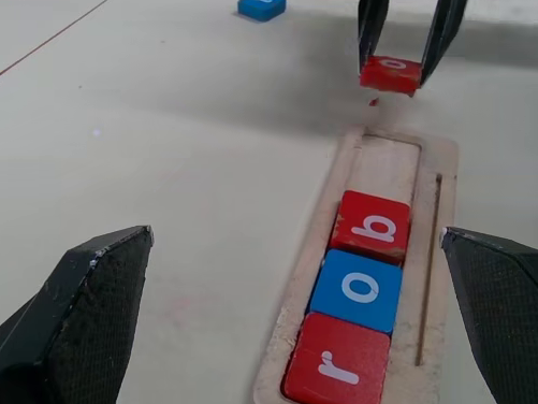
If x were measured leftward from the right edge, which of the blue block at (358, 287) and the image centre would have the higher x, the object or the centre?
Answer:
the centre
Which vertical edge of the picture, left or right, is furthest from the long pale wooden tray at (410, 169)?
Answer:
left
If I flick the blue block at (358, 287) sideways toward whichever left-or-right border of the image is farthest, does it go left or right?
Answer:
left
To find the long pale wooden tray at (410, 169) in a copy of this photo rotated 180 degrees, should you look on the right or left?
Answer:
left
